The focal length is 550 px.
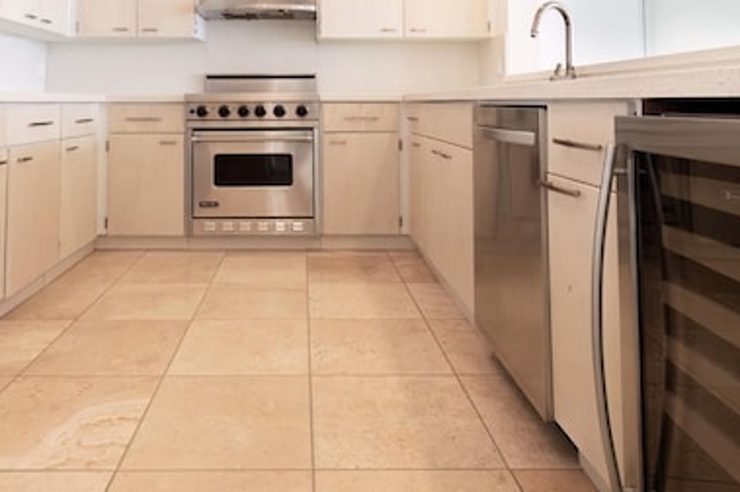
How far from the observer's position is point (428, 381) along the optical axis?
6.21ft

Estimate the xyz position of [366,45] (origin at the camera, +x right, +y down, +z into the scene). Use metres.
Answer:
(-0.04, -1.49, 4.01)

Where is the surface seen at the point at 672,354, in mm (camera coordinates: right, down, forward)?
(447, 157, 952)

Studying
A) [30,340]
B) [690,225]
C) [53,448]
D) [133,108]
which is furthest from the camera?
[133,108]

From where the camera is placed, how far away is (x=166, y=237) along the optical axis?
3.54m

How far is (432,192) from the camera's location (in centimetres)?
297

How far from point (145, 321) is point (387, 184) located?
1.92 meters

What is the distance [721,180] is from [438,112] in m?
2.06

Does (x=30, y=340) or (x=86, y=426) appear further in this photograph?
(x=30, y=340)

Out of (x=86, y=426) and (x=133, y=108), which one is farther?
(x=133, y=108)

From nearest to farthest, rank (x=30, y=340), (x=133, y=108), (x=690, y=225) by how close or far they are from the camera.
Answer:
(x=690, y=225)
(x=30, y=340)
(x=133, y=108)

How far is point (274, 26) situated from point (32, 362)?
294 cm

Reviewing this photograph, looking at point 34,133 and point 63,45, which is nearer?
point 34,133

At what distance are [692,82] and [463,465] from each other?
1.00m

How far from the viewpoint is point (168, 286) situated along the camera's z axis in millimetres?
2793

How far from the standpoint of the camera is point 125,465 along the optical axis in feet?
4.34

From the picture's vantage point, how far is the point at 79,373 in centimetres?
176

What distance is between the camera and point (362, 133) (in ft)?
11.9

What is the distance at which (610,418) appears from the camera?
119 centimetres

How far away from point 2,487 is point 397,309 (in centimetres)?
170

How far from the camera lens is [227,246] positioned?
144 inches

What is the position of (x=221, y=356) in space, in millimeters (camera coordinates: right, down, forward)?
(-541, 393, 1970)

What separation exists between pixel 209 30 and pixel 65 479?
336cm
